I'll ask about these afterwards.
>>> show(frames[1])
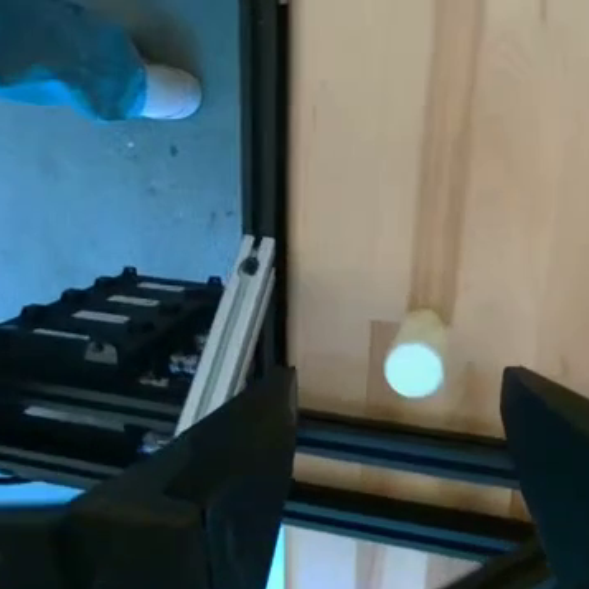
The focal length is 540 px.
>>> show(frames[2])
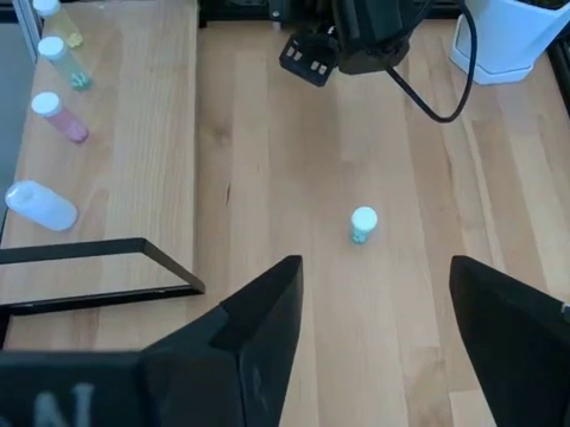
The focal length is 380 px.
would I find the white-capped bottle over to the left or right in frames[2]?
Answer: left
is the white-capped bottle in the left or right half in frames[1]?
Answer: right
